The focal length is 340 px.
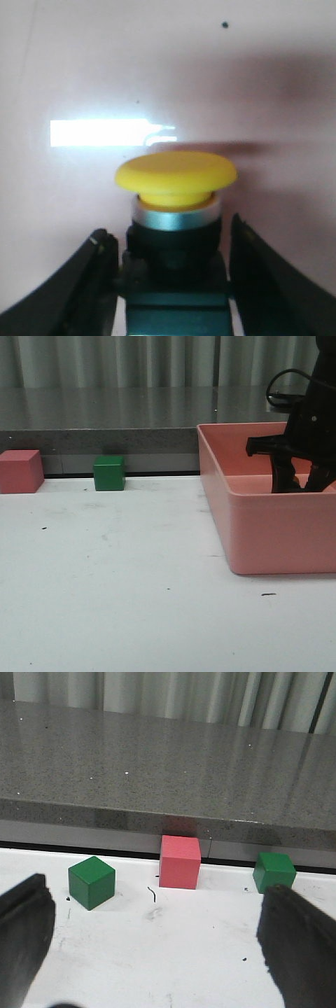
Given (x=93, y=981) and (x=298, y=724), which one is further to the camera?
(x=298, y=724)

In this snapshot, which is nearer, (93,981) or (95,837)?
(93,981)

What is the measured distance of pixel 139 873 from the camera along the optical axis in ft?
1.86

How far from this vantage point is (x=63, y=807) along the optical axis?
548mm

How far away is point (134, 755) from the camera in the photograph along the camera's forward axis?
75.9 centimetres

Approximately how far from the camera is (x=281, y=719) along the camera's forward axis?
1.13 m

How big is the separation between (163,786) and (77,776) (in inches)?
6.37

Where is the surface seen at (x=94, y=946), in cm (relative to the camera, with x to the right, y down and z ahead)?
(-9.2, 13.3, 44.0)

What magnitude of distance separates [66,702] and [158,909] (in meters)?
0.83

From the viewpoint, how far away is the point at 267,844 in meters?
0.59

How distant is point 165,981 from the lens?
0.41 m

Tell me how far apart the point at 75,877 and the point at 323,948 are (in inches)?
16.91

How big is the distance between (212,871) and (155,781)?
0.673ft

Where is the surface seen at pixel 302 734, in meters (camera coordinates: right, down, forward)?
(0.425, -0.334, 1.088)

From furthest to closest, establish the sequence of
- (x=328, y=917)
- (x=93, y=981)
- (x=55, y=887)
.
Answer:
(x=55, y=887)
(x=93, y=981)
(x=328, y=917)

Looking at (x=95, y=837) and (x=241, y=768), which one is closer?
(x=95, y=837)

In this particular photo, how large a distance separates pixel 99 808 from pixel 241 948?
0.30 m

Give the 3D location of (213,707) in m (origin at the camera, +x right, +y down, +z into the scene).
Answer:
(0.142, -0.416, 1.065)

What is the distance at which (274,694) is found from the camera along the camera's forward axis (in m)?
1.06

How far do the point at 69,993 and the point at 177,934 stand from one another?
15.3 centimetres

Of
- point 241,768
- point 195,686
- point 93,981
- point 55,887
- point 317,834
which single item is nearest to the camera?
point 93,981

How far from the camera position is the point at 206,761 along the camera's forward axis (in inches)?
30.55

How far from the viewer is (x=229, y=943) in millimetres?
469
